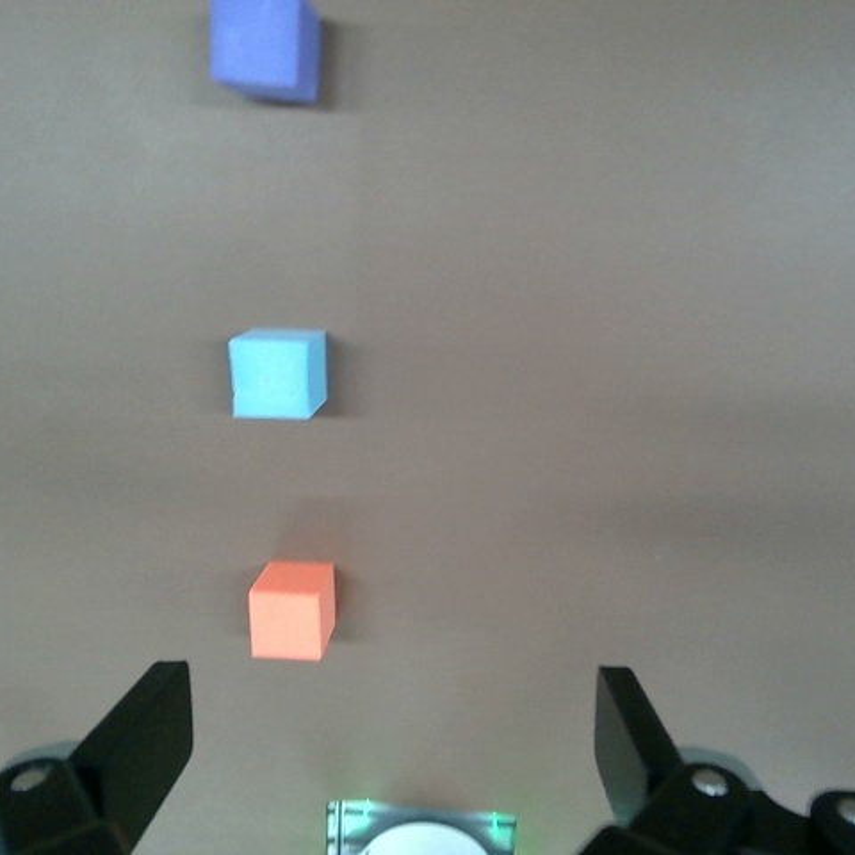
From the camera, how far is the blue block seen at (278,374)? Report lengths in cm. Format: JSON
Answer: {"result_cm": 52.3}
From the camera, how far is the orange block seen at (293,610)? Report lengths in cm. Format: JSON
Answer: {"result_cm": 58.7}
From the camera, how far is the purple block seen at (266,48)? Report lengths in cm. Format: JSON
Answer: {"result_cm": 46.5}
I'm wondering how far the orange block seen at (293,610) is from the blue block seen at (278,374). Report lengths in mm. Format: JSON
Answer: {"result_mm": 206}
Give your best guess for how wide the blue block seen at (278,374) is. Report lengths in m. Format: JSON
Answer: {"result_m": 0.075}
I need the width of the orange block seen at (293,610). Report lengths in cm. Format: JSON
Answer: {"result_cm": 7.6}
